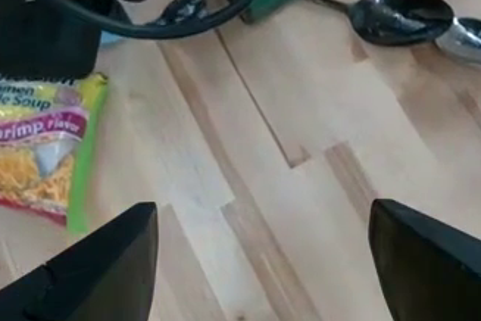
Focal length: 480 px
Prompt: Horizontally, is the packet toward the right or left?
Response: Left.

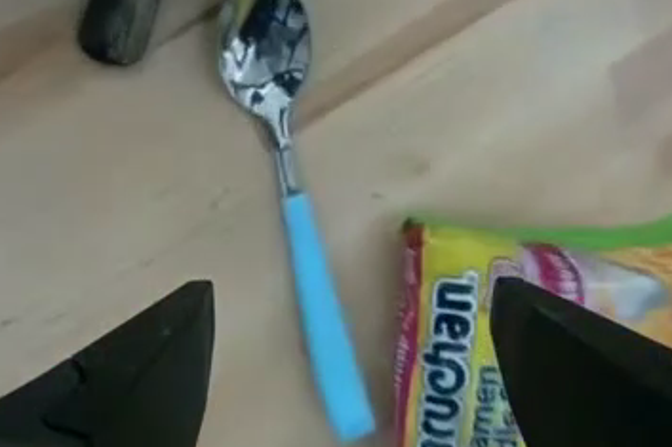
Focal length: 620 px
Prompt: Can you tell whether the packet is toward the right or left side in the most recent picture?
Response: Right.

